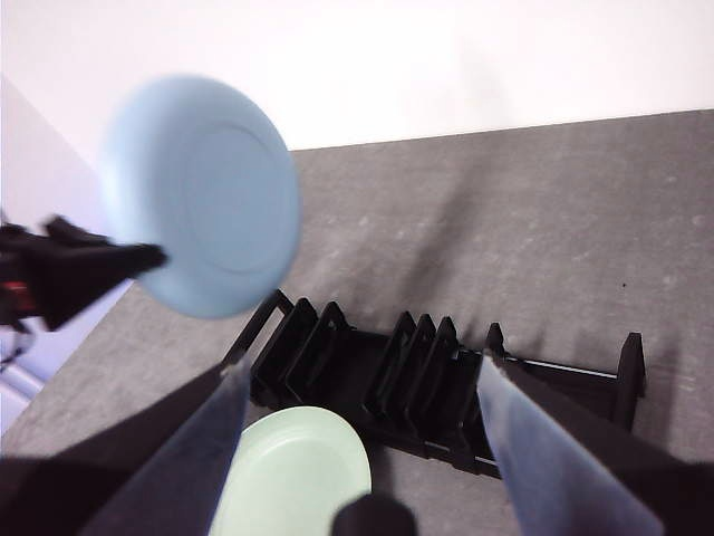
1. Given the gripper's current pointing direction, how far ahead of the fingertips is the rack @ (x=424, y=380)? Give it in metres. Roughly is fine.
0.26 metres.
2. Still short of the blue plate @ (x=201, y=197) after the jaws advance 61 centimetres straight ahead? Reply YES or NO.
NO.
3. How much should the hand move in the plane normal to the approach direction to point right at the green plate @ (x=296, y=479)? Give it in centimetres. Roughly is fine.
Left 7 centimetres, down 31 centimetres.
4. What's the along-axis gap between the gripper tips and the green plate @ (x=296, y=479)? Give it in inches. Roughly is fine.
11 inches.
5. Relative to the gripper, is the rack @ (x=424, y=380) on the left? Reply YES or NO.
NO.
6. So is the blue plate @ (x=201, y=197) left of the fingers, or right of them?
Left.
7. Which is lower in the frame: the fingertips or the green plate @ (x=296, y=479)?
The green plate @ (x=296, y=479).
